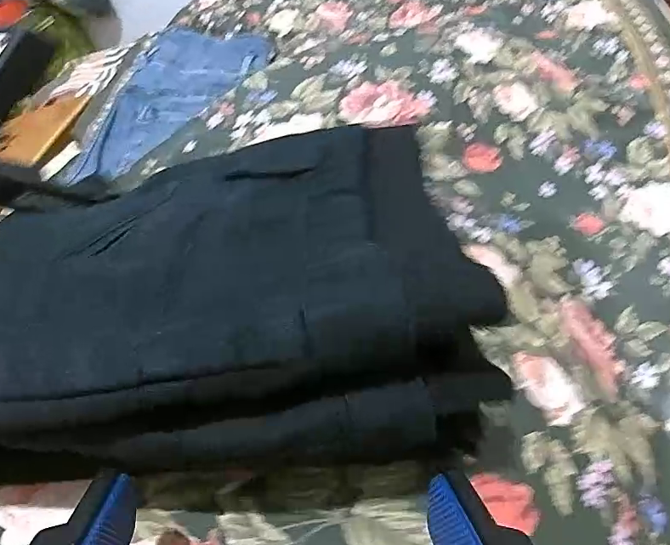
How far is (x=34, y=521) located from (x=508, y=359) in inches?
6.97

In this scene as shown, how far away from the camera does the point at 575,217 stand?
32.5 centimetres

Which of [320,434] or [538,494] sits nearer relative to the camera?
[320,434]

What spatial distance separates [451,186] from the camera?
0.342 metres

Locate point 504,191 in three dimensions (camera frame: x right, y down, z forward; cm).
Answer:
(11.4, -5.6, 34.1)

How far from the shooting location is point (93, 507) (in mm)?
86

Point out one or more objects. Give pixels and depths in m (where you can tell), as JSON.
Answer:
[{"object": "black pants", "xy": [192, 315]}, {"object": "flowery bedspread", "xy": [592, 263], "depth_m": 0.296}]

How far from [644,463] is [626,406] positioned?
0.035 m

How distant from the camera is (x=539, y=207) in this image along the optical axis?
1.089 ft

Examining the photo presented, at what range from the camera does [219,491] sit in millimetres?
135

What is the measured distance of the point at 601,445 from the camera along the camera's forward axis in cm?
17.9

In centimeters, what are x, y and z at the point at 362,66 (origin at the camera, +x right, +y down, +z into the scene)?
(2.4, -16.3, 39.4)

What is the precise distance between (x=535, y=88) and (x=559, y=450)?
311mm

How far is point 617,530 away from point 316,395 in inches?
4.94

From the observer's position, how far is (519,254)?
27.0 cm

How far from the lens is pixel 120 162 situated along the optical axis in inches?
21.45

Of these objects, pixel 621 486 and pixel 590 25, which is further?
pixel 590 25

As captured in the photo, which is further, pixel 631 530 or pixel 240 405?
pixel 631 530
